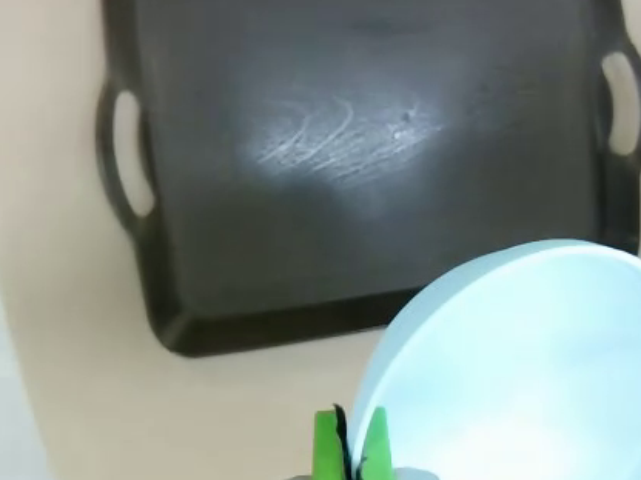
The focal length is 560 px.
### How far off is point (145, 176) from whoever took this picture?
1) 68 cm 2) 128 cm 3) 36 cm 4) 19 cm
3) 36 cm

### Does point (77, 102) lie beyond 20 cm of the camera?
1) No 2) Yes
2) Yes

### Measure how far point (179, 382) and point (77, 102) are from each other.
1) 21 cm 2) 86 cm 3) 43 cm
1) 21 cm

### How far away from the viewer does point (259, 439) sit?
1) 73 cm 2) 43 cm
2) 43 cm

